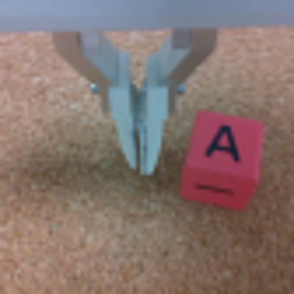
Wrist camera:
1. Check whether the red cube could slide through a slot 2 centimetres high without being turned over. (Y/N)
N
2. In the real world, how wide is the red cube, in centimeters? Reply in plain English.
About 3.3 centimetres across.
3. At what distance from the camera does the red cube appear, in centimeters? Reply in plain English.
About 17.3 centimetres.
